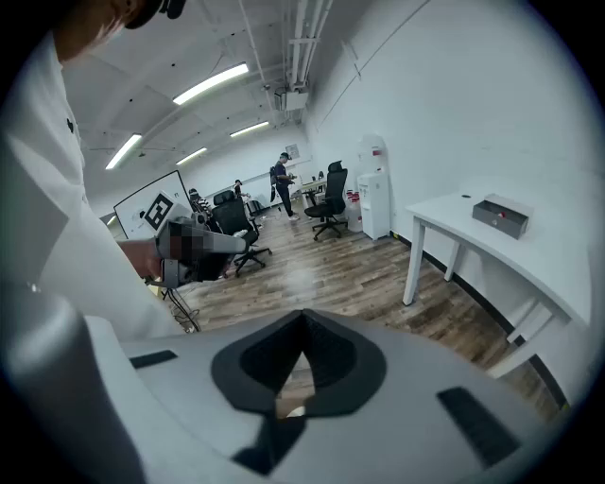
closer one? the spot at (x=259, y=164) / the spot at (x=333, y=176)
Answer:
The nearer to the camera, of the spot at (x=259, y=164) and the spot at (x=333, y=176), is the spot at (x=333, y=176).
I'd like the distance from the camera to the spot at (x=222, y=119).
Answer:
The spot at (x=222, y=119) lies at roughly 269 centimetres from the camera.
Tell me the distance from the viewpoint to the spot at (x=292, y=259).
Answer:
The distance from the camera to the spot at (x=292, y=259) is 177 centimetres.
How far into the scene is the spot at (x=279, y=213), counting from the camera?
Answer:
The distance between the lens and the spot at (x=279, y=213) is 418 centimetres.
does the spot at (x=422, y=165) sit closer to the lens than the spot at (x=415, y=316) does
Yes or no?
Answer:
No
I'd like to know the distance between the spot at (x=415, y=316) and the spot at (x=279, y=213).
Answer:
As the crow flies, the spot at (x=415, y=316) to the spot at (x=279, y=213) is 397 centimetres.
What distance is there between the spot at (x=333, y=176) and the spot at (x=422, y=165)?
Answer:
The direct distance between the spot at (x=333, y=176) and the spot at (x=422, y=165) works out to 128 centimetres.
